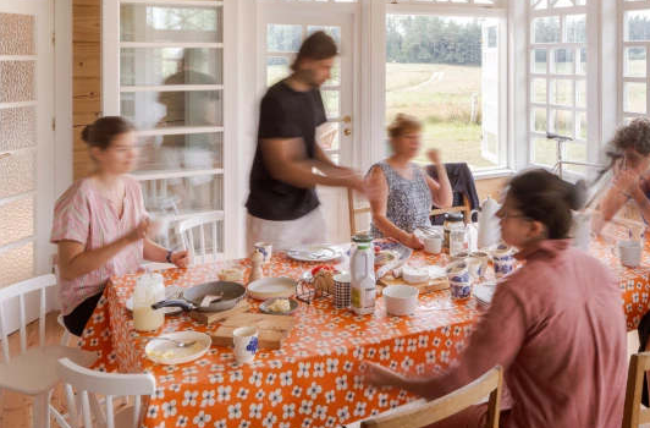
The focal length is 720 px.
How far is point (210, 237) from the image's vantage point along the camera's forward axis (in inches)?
181

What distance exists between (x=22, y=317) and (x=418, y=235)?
4.97 ft

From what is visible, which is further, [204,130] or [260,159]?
[204,130]

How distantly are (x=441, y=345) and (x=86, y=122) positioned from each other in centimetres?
311

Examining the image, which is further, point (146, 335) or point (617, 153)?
point (617, 153)

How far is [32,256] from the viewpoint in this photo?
4.46 metres

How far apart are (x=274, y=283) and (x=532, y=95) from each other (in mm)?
4228

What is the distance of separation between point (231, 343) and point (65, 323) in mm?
1082

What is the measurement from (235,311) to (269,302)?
0.35ft

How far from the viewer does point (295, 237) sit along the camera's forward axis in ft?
9.69

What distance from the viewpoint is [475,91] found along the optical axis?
6.08m

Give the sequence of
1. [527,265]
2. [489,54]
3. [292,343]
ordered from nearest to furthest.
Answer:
1. [527,265]
2. [292,343]
3. [489,54]

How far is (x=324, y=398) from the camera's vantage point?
189cm

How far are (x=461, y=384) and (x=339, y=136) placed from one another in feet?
12.9

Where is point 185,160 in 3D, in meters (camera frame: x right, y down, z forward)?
(-0.86, -0.33, 4.48)

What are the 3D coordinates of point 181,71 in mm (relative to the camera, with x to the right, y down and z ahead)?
(-872, -870, 4407)

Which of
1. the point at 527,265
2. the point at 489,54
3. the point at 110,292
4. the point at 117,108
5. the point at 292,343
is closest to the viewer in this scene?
the point at 527,265

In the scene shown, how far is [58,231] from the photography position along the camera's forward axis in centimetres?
256

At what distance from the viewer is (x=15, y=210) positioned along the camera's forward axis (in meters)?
4.30

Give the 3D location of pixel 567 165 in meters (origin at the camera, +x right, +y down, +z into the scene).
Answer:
(1.95, -0.39, 5.63)

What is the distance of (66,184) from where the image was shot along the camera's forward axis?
444 centimetres

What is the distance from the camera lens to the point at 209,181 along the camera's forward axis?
4.56m

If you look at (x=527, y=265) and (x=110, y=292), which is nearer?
(x=527, y=265)
